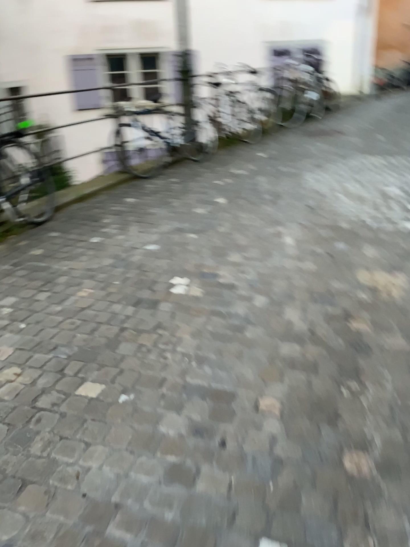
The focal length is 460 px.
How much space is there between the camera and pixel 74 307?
2494 millimetres

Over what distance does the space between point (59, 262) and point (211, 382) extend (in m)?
1.67

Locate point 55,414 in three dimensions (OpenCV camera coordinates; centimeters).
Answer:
(-56, 56, 172)

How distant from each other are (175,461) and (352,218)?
8.65ft

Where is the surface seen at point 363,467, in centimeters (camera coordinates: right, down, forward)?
(50, 64, 145)

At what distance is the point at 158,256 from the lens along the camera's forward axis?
10.2ft

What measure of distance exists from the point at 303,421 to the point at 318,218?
226cm

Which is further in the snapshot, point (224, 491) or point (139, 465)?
point (139, 465)

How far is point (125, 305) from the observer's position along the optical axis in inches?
98.2

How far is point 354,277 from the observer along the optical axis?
8.73 feet

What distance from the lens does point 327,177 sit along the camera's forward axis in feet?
15.5

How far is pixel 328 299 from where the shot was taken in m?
2.44

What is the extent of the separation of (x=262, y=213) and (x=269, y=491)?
271cm

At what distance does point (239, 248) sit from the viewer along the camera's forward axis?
3.17 metres

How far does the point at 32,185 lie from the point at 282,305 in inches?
102

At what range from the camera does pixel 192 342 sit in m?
2.15

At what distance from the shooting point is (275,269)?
111 inches

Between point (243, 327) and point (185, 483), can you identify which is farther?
point (243, 327)

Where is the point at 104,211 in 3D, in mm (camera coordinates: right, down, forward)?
(-916, -515, 4199)

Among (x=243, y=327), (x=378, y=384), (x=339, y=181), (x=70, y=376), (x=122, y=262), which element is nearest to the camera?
(x=378, y=384)

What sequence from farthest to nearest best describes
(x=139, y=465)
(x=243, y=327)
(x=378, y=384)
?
(x=243, y=327) → (x=378, y=384) → (x=139, y=465)

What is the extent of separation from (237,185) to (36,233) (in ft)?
6.72

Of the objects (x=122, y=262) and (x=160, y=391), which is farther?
(x=122, y=262)
